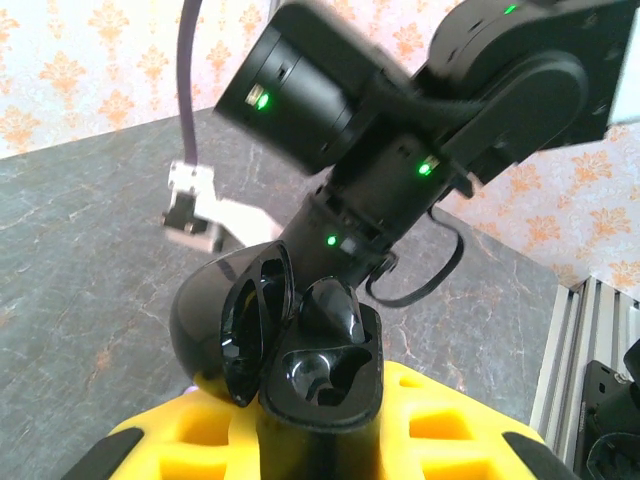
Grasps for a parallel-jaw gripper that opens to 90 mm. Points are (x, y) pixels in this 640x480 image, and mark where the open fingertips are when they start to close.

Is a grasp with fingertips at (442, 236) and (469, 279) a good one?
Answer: No

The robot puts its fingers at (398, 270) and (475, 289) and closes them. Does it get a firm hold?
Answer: Yes

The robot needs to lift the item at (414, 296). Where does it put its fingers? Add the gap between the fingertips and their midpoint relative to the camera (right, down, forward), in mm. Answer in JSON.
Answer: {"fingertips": [[421, 271], [456, 291]], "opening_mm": 30, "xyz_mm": [97, 32, 309]}

